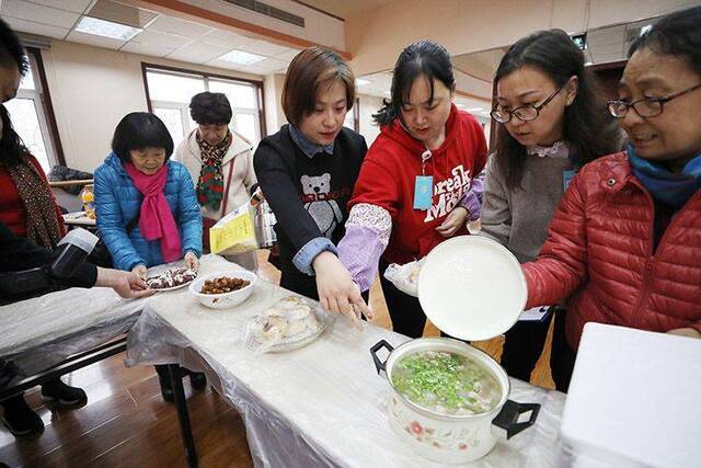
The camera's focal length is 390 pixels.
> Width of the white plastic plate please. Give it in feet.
0.8
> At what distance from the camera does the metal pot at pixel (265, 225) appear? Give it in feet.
5.7
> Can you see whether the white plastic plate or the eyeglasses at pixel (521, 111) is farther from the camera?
eyeglasses
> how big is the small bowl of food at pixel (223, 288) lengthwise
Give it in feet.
0.7
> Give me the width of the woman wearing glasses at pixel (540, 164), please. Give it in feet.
1.1
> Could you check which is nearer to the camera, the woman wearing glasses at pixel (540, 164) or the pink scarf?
woman wearing glasses
